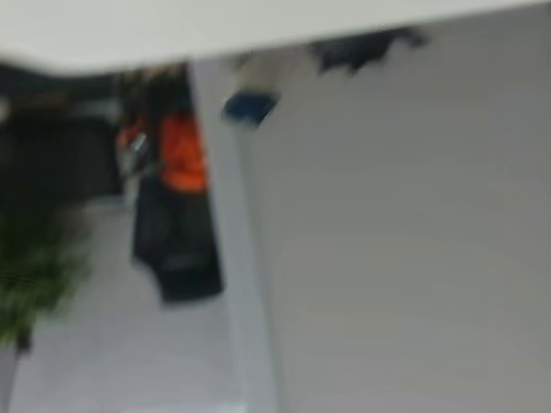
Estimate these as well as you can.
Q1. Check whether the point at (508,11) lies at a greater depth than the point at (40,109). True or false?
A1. False

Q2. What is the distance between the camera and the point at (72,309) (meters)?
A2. 4.48

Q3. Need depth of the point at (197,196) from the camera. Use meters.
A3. 3.43

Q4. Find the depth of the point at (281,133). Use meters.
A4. 1.45

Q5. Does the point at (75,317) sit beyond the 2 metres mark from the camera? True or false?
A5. True

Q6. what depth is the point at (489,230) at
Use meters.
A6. 1.36

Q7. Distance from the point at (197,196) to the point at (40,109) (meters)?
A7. 0.71

